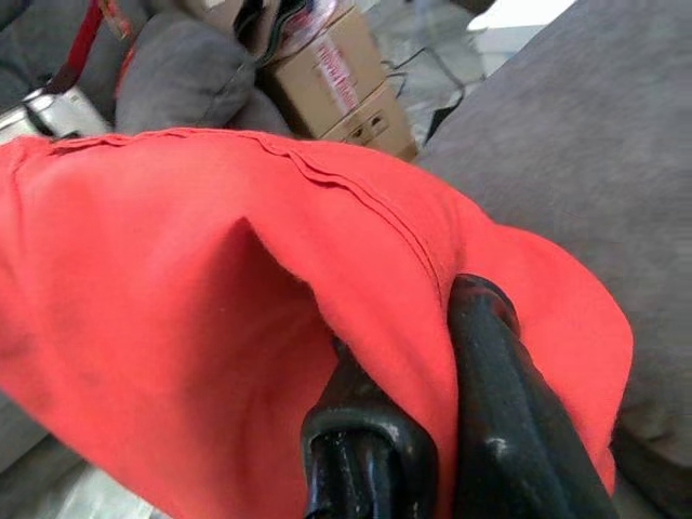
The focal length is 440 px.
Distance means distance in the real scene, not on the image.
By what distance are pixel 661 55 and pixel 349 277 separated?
0.808 feet

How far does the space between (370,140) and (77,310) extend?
0.972 meters

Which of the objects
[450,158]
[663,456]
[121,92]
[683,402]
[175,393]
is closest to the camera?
[175,393]

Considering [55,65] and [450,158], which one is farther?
[55,65]

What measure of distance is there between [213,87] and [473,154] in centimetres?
49.4

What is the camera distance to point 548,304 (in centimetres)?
10.8

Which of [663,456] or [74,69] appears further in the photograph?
[74,69]

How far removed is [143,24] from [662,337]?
1.097m

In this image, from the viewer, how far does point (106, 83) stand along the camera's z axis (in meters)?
0.956

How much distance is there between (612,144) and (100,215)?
0.219m

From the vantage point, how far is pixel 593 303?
0.112 m

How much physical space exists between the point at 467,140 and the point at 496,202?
5.2 cm

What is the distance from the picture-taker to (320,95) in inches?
36.56

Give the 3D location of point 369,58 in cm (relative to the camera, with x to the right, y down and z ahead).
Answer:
(5.5, -42.7, 94.5)

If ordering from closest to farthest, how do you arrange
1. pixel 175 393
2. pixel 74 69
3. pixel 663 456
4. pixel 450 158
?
pixel 175 393 < pixel 663 456 < pixel 450 158 < pixel 74 69

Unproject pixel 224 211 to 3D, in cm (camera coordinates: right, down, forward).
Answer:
(-1.9, -0.7, 6.8)

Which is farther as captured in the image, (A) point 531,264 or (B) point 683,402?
(B) point 683,402

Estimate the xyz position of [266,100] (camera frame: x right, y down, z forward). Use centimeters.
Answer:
(-12.9, -25.7, 72.2)

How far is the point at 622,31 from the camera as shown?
238mm

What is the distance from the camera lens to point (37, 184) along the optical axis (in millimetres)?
102

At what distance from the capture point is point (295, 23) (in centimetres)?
84.8

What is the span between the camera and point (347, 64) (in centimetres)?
92.7

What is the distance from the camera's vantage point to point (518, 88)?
259 mm
